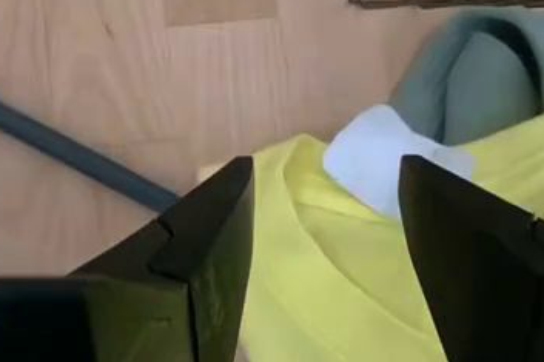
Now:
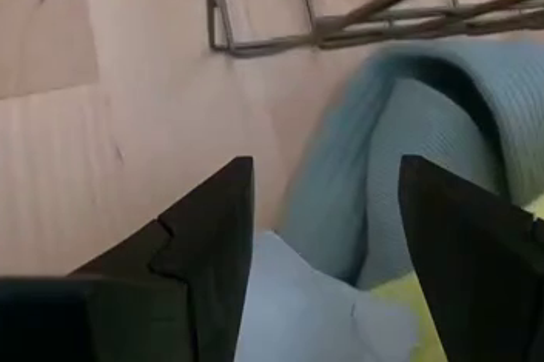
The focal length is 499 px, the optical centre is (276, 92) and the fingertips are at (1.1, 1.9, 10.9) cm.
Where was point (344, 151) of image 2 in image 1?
[431, 78]
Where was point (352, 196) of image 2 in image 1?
[434, 106]
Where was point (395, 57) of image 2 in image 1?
[472, 17]
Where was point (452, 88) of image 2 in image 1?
[510, 40]
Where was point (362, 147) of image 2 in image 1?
[444, 75]
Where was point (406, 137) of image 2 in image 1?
[474, 71]
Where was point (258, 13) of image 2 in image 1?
out of view
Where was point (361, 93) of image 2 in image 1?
[446, 39]
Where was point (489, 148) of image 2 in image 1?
[533, 83]
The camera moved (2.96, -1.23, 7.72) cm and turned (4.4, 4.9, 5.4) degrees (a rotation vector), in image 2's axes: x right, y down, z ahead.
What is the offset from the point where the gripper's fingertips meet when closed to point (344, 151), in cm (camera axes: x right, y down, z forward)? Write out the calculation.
Match in image 1: (431, 78)
Lens distortion: small
With the camera's turn undone = (431, 78) rotated by (-4.4, -4.9, -5.4) degrees = (385, 104)
Shift in y = 104 - 151 = -47 px
Pixels from centre = 104 - 92 = 12 px
Depth = (focal length * move down - pixels from centre * move ahead) / shift = (499 * (-1.23) - 12 * 7.72) / (-47) = (-613.77 - 92.64) / (-47) = -706.41 / (-47) = 15.0 cm
Right of the camera = (x - centre x) * depth / focal length = (344 - 276) * 15.0 / 499 = 2.0 cm
Down from the camera = (y - centre y) * depth / focal length = (151 - 92) * 15.0 / 499 = 1.8 cm
From the fingertips = (right, down, depth) - fingertips = (2.0, 1.8, 15.0) - (1.1, 1.9, 10.9) = (0.9, -0.1, 4.1) cm
Between the fingers? no
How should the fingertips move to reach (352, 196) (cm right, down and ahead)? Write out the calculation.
Match in image 1: (434, 106)
Lens distortion: small
With the camera's turn undone = (434, 106) rotated by (-4.4, -4.9, -5.4) degrees = (391, 131)
Shift in y = 131 - 196 = -65 px
Pixels from centre = 131 - 92 = 39 px
Depth = (focal length * move down - pixels from centre * move ahead) / shift = (499 * (-1.23) - 39 * 7.72) / (-65) = (-613.77 - 301.08) / (-65) = -914.85 / (-65) = 14.1 cm
Right of the camera = (x - centre x) * depth / focal length = (352 - 276) * 14.1 / 499 = 2.1 cm
Down from the camera = (y - centre y) * depth / focal length = (196 - 92) * 14.1 / 499 = 2.9 cm
From the fingertips = (right, down, depth) - fingertips = (2.1, 2.9, 14.1) - (1.1, 1.9, 10.9) = (1.0, 1.0, 3.2) cm
Between the fingers? no
